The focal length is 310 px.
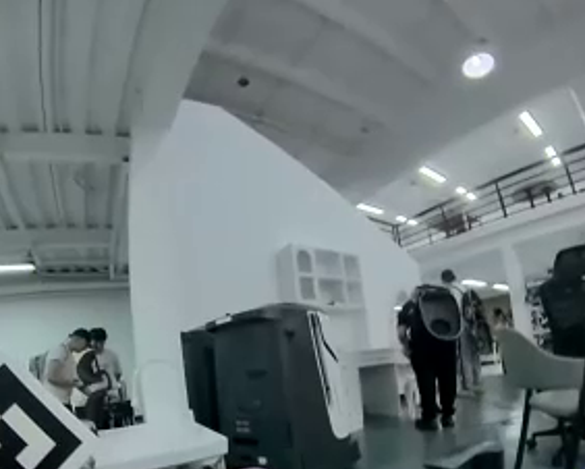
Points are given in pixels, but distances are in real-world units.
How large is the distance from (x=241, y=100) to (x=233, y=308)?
16.443ft

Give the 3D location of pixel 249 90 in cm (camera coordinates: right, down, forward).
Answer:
(-78.5, -281.9, 623.3)

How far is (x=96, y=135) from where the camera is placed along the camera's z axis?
7.405ft

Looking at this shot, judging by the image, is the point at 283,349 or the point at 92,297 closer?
the point at 283,349

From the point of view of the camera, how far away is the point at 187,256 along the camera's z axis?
8.370ft

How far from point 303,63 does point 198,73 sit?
1.881m

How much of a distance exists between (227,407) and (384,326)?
2696 millimetres

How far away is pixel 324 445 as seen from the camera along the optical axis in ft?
4.404

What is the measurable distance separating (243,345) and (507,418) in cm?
242.5

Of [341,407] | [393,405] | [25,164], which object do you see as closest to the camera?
[341,407]

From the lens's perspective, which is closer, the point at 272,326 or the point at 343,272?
the point at 272,326

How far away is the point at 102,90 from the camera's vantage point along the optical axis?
1.957 meters

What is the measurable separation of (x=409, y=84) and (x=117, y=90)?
19.901ft

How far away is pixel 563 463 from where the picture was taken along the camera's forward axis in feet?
3.433

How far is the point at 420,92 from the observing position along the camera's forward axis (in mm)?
6742

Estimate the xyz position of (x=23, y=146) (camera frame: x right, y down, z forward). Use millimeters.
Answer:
(-1883, -787, 1940)

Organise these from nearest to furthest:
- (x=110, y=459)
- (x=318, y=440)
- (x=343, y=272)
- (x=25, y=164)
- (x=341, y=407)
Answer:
(x=110, y=459) → (x=318, y=440) → (x=341, y=407) → (x=25, y=164) → (x=343, y=272)

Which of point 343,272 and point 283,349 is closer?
point 283,349

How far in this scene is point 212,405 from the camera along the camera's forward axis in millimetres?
1639

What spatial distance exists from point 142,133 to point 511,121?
6802 mm

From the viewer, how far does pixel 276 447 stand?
123.4 centimetres

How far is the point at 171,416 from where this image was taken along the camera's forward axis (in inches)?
53.77

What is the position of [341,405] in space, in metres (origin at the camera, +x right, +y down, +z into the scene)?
(0.292, 0.951, 1.569)
